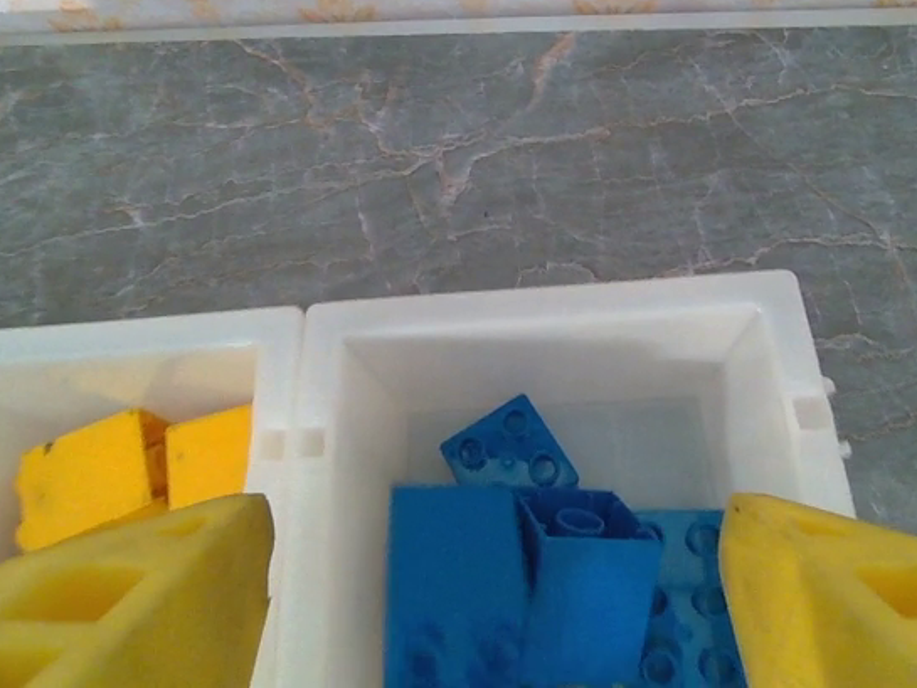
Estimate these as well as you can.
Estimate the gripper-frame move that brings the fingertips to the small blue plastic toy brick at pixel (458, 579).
left by 1.0 cm, down by 6.4 cm, forward by 4.3 cm
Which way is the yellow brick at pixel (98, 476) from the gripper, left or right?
left
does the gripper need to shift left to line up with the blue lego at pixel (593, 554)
no
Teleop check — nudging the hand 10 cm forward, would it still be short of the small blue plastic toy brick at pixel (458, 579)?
no
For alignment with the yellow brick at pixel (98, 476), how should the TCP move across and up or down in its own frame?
left by 12.0 cm, down by 6.7 cm
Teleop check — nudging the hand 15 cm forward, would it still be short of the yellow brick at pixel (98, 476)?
no
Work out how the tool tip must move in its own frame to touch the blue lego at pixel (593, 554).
right by 2.3 cm, down by 5.9 cm, forward by 4.6 cm
